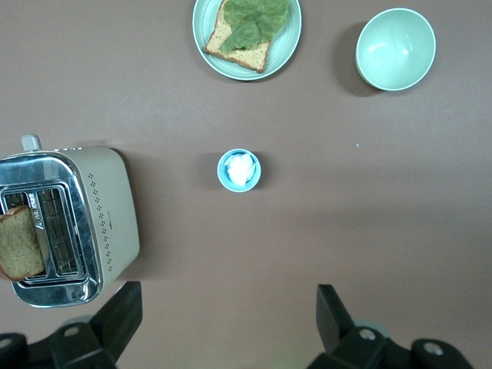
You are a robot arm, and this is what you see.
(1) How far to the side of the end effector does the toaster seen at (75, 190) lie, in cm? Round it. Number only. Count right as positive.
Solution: -25
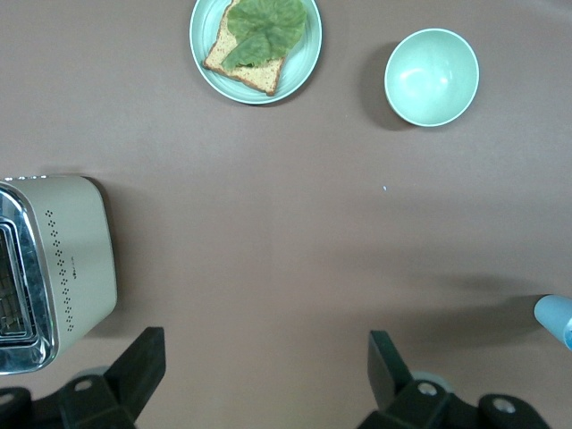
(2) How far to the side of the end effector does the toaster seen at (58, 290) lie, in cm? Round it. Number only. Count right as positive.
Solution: -29
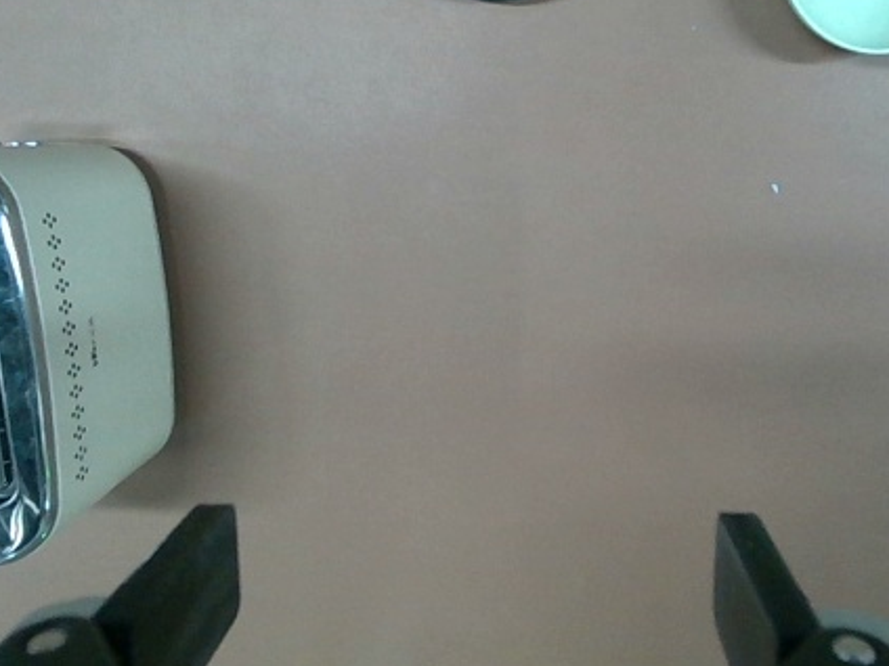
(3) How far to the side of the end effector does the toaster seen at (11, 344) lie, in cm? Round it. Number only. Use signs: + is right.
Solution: -29
